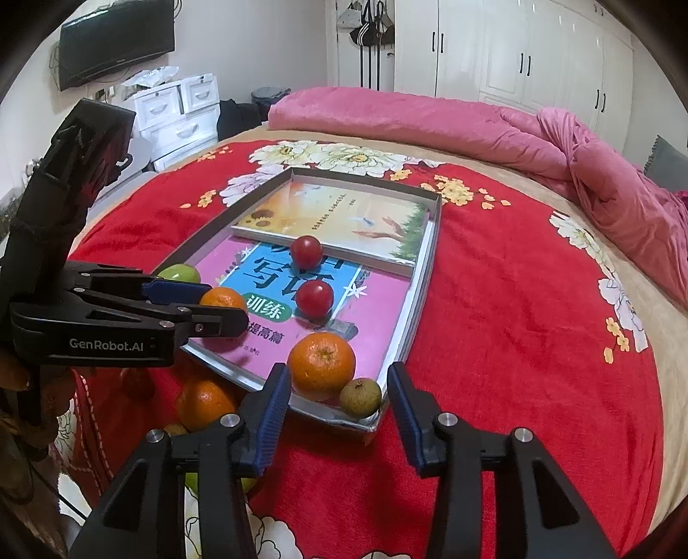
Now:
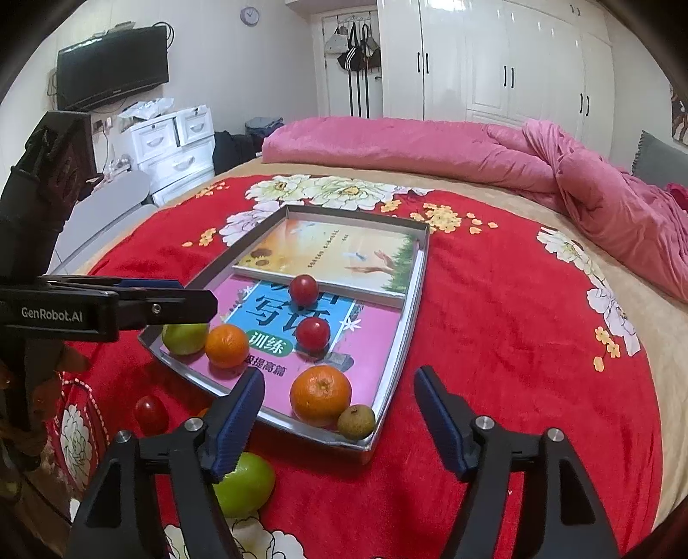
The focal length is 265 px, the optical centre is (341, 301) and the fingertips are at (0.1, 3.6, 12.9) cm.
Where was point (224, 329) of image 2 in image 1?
[221, 293]
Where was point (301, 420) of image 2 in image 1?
[298, 393]
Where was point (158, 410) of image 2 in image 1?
[143, 377]
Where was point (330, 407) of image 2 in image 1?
[331, 379]
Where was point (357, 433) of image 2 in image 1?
[361, 410]
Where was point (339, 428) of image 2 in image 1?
[341, 404]
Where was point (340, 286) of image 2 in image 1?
[346, 249]
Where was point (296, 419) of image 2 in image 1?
[293, 391]
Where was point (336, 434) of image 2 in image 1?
[336, 410]
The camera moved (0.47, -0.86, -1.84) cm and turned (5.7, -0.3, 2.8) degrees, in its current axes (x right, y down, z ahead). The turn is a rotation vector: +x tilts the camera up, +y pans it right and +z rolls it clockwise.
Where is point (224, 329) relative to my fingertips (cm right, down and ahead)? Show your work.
In image 1: (221, 293)
Lens distortion: small
Without the rotation = (221, 293) rotated by (-5.7, 0.3, -2.8) degrees = (223, 325)
Disparity in y = 325 - 329 = -4 px, too small to triangulate
Estimated depth ≈ 20.0 cm
Right of the camera ≈ -9.5 cm
Down from the camera ≈ 2.3 cm
From the fingertips = (right, down, depth) - fingertips = (-9.5, 2.3, 20.0) - (0.1, 3.6, 12.9) = (-9.6, -1.3, 7.1) cm
Between the fingers? no
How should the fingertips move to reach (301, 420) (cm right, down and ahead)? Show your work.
In image 1: (298, 393)
Lens distortion: small
Without the rotation = (298, 393) rotated by (-5.7, 0.3, -2.8) degrees = (303, 426)
Disparity in y = 426 - 420 = 6 px, too small to triangulate
Estimated depth ≈ 16.1 cm
Right of the camera ≈ -2.6 cm
Down from the camera ≈ 7.9 cm
From the fingertips = (right, down, depth) - fingertips = (-2.6, 7.9, 16.1) - (0.1, 3.6, 12.9) = (-2.7, 4.3, 3.2) cm
Between the fingers? no
